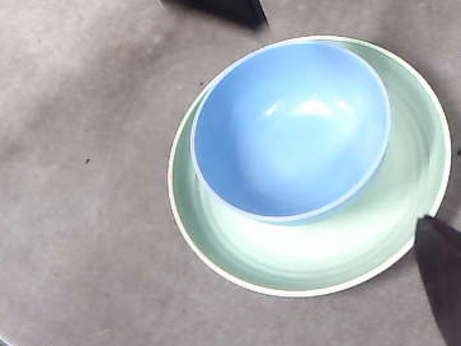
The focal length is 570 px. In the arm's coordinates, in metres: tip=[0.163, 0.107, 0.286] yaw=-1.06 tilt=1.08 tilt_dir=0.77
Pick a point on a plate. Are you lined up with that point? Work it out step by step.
Plate: at (385, 233)
Going straight down, the gripper lands: below the picture
Offset right in the picture ≈ 0.010 m
Offset up in the picture ≈ 0.104 m
Picture right, in the arm's axes = (cos(yaw), sin(yaw)) = (cos(-1.06), sin(-1.06)) = (0.489, -0.872)
Picture up, in the arm's axes = (-sin(yaw), cos(yaw)) = (0.872, 0.489)
Move = offset right × picture right + offset up × picture up = 0.010 × (0.489, -0.872) + 0.104 × (0.872, 0.489) = (0.096, 0.042) m
New position = tip + move = (0.163, 0.107) + (0.096, 0.042) = (0.259, 0.149) m
Distance to move = √(0.096² + 0.042²) = 0.105 m
Lined up (within 0.02 m)? 0.105 ≥ 0.02, so no
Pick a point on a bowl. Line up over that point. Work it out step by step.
Bowl: at (291, 127)
Going straight down, the gripper lands: below the picture
Offset right in the picture ≈ -0.044 m
Offset up in the picture ≈ 0.200 m
Picture right, in the arm's axes = (cos(yaw), sin(yaw)) = (cos(-1.06), sin(-1.06)) = (0.489, -0.872)
Picture up, in the arm's axes = (-sin(yaw), cos(yaw)) = (0.872, 0.489)
Move = offset right × picture right + offset up × picture up = -0.044 × (0.489, -0.872) + 0.200 × (0.872, 0.489) = (0.153, 0.136) m
New position = tip + move = (0.163, 0.107) + (0.153, 0.136) = (0.316, 0.243) m
Distance to move = √(0.153² + 0.136²) = 0.205 m
Lined up before the move (within 0.02 m)? 0.205 ≥ 0.02, so no
